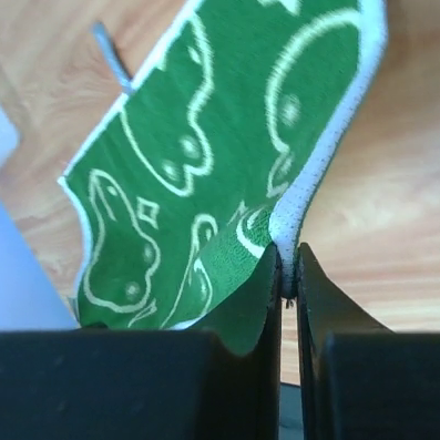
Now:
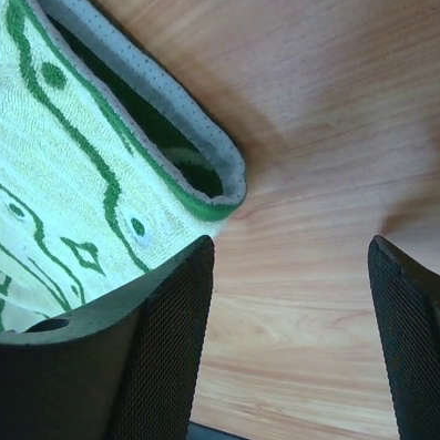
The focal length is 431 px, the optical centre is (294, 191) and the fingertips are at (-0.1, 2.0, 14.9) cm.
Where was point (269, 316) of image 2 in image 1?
[354, 200]
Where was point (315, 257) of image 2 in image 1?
[410, 120]
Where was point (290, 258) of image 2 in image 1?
[389, 125]
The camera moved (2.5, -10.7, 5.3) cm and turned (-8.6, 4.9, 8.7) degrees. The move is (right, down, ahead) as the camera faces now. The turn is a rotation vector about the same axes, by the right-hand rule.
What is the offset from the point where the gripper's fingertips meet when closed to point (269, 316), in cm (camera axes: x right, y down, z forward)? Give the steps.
Same point in image 1: (354, 200)
Lens distortion: small
Corrected for the turn = (354, 200) rotated by (8.6, -4.9, -8.7) degrees = (313, 129)
Shift in y = 129 - 316 = -187 px
Pixels from centre = 129 - 191 = -62 px
Depth = (focal length * move down - pixels from centre * move ahead) / shift = (431 * (-10.7) - (-62) * 5.3) / (-187) = (-4611.7 - (-328.6)) / (-187) = -4283.1 / (-187) = 22.9 cm
Right of the camera = (x - centre x) * depth / focal length = (269 - 294) * 22.9 / 431 = -1.3 cm
Down from the camera = (y - centre y) * depth / focal length = (316 - 191) * 22.9 / 431 = 6.6 cm
Offset = (right, down, depth) - fingertips = (-1.3, 6.6, 22.9) - (-0.1, 2.0, 14.9) = (-1.2, 4.6, 8.0) cm
Between the fingers? no
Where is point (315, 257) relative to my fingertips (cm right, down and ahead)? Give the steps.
Same point in image 1: (410, 120)
Lens distortion: small
Corrected for the turn = (410, 120) rotated by (8.6, -4.9, -8.7) degrees = (358, 39)
Shift in y = 39 - 257 = -218 px
Pixels from centre = 39 - 191 = -152 px
Depth = (focal length * move down - pixels from centre * move ahead) / shift = (431 * (-10.7) - (-152) * 5.3) / (-218) = (-4611.7 - (-805.6)) / (-218) = -3806.1 / (-218) = 17.5 cm
Right of the camera = (x - centre x) * depth / focal length = (315 - 294) * 17.5 / 431 = 0.9 cm
Down from the camera = (y - centre y) * depth / focal length = (257 - 191) * 17.5 / 431 = 2.7 cm
Offset = (right, down, depth) - fingertips = (0.9, 2.7, 17.5) - (-0.1, 2.0, 14.9) = (1.0, 0.7, 2.6) cm
Between the fingers? no
